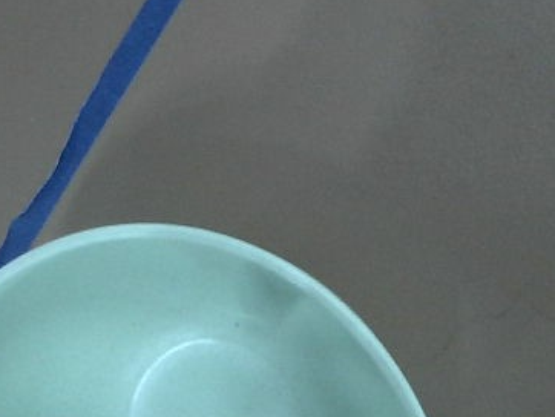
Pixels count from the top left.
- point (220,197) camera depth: 216mm
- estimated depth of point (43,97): 225mm
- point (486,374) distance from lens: 204mm
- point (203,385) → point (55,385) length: 42mm
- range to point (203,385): 215mm
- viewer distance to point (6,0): 225mm
